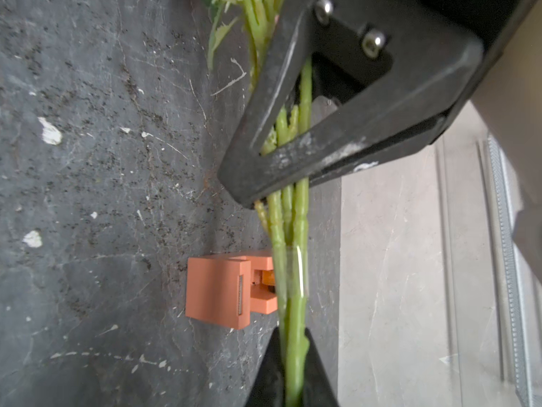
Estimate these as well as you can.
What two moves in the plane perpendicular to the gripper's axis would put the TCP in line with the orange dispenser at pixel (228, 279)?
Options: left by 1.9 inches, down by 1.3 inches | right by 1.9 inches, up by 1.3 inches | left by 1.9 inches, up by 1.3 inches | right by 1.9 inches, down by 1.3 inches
left by 1.9 inches, down by 1.3 inches

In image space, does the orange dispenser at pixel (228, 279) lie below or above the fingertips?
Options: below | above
above

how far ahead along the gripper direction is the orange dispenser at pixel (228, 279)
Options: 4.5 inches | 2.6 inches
2.6 inches

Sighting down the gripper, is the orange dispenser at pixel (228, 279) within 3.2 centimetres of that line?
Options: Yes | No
No

